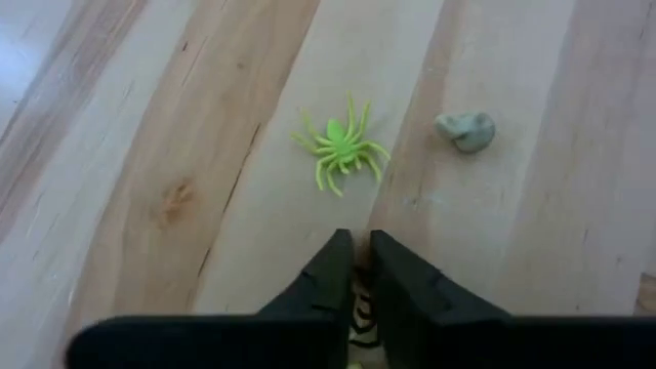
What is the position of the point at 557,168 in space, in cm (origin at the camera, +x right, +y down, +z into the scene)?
(7.7, -0.6, 11.2)

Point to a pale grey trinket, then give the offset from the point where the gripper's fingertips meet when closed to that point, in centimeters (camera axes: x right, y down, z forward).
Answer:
(466, 130), offset (3.3, -3.7, -0.4)

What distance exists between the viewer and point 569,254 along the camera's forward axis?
10.9 cm

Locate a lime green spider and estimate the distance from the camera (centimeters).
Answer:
(340, 149), 11.2 centimeters

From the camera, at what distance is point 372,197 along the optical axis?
4.38 inches

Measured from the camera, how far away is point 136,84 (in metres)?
0.117

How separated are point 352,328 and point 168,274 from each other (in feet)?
0.204

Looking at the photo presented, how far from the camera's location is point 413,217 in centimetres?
11.0

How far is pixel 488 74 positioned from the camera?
11.7 cm

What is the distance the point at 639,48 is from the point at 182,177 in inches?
6.58

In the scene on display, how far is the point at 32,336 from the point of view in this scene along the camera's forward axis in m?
0.106

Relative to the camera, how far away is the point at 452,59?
0.118 metres

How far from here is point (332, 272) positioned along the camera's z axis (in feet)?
0.246

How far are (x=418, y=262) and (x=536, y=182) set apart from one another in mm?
61

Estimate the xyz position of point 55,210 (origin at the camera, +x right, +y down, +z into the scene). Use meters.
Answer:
(-0.093, 0.008, 0.111)

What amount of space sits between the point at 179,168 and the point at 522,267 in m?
0.119
